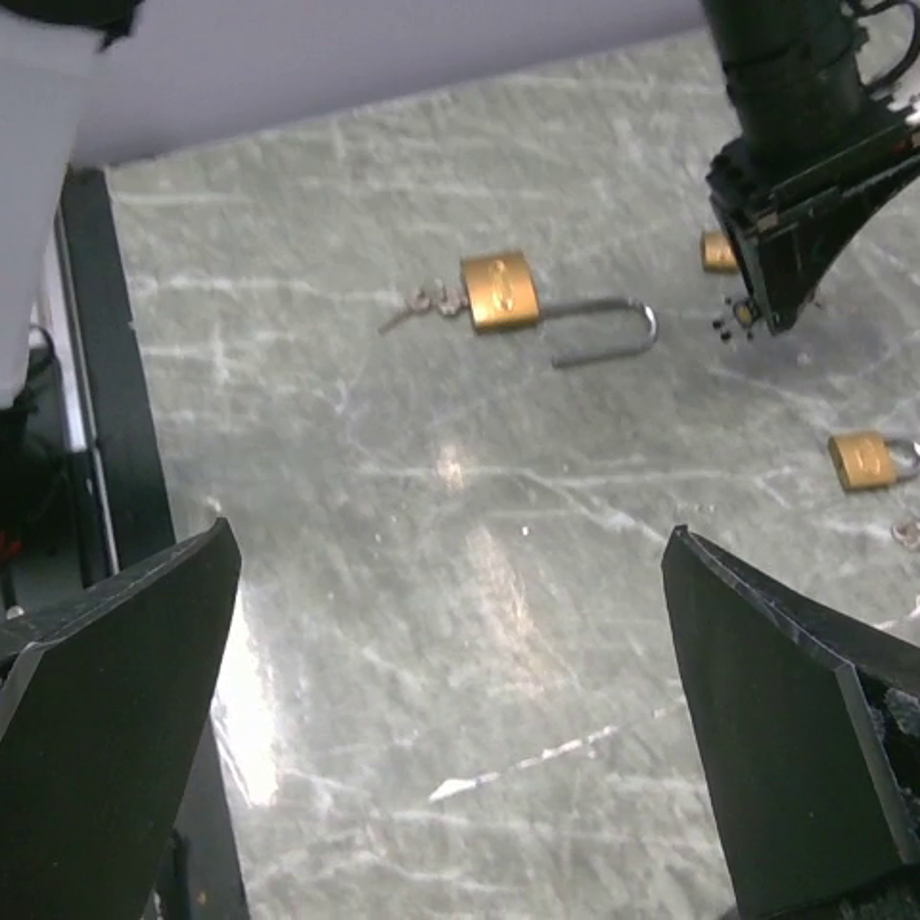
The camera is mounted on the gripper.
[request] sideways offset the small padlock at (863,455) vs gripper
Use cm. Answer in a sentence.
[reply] The off-center distance of the small padlock at (863,455) from the gripper centerline is 25.1cm to the right.
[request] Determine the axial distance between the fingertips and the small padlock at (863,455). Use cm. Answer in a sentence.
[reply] The gripper's remaining advance to be level with the small padlock at (863,455) is 22.7cm.
